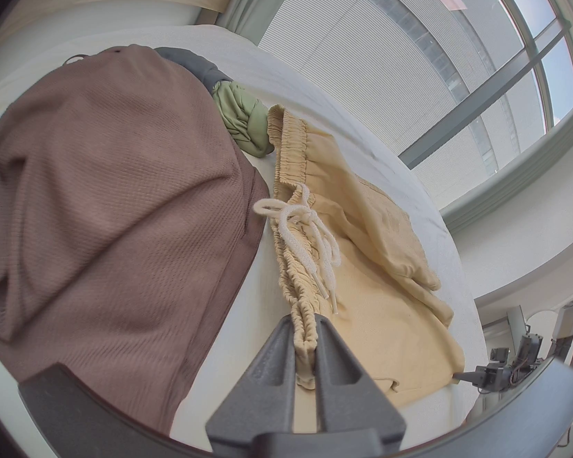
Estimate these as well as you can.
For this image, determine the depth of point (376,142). approximately 796 millimetres
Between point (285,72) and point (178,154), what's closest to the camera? point (178,154)
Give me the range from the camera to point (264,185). approximately 203 millimetres
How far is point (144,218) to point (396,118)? approximately 1491 millimetres
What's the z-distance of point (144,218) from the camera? approximately 97 millimetres
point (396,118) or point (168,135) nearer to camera point (168,135)
